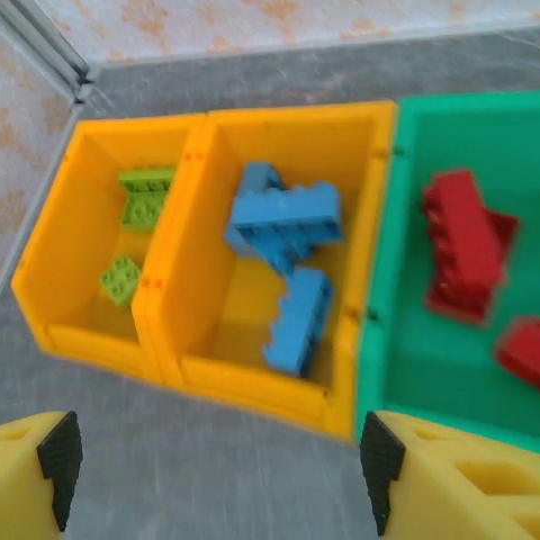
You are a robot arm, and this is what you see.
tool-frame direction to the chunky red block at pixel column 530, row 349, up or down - down
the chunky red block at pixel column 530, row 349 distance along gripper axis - 4.1 inches
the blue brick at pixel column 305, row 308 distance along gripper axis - 6.2 inches
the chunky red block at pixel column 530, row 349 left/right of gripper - right
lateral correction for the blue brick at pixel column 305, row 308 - right
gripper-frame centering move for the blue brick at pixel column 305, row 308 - right by 2.0 inches / down by 2.6 inches
